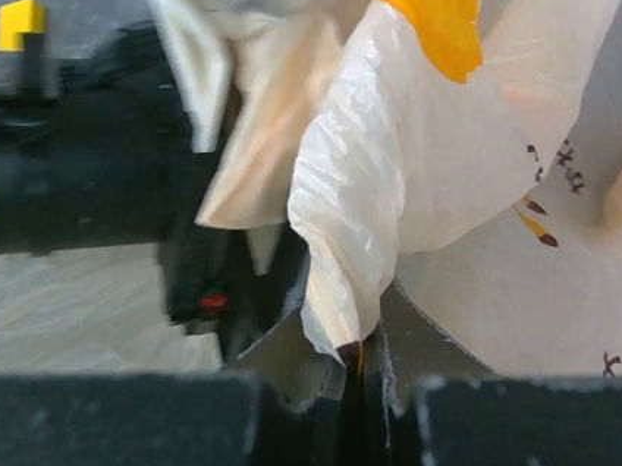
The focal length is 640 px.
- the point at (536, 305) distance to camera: 0.235 m
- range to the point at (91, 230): 0.180 m
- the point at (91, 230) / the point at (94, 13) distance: 0.283 m
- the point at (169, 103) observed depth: 0.174 m
